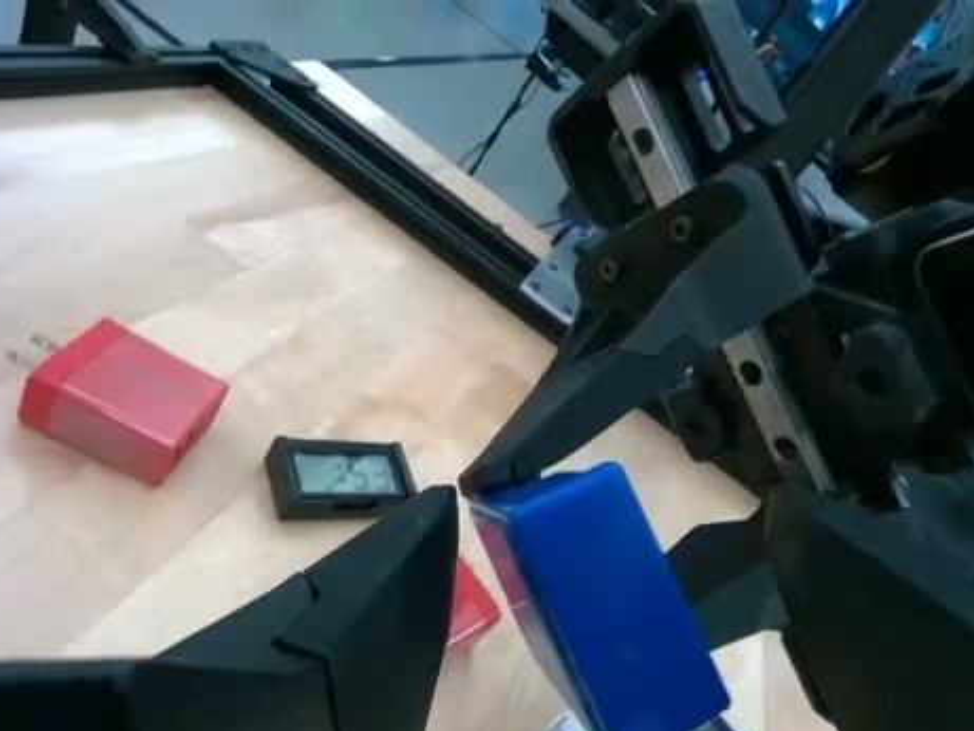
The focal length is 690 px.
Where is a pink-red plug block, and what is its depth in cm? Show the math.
Pixel: (121, 400)
Edge pixels: (92, 456), (149, 340)
Apparent size = √((149 - 92)² + (456 - 340)²) = 129 px
Actual size ≈ 5.0 cm
Distance = focal length · actual size / apparent size = 690 · 5.0 / 129 = 26.7 cm
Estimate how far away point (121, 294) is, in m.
0.324
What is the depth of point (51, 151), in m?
0.367
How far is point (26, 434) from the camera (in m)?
0.252
